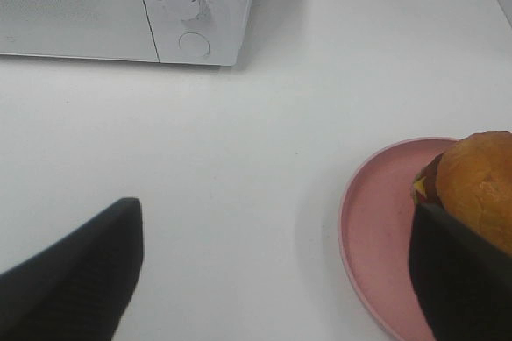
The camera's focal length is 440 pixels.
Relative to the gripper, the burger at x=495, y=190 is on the right.
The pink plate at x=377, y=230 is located 0.285 meters from the end effector's fingertips.
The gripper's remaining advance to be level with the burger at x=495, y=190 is 0.158 meters.
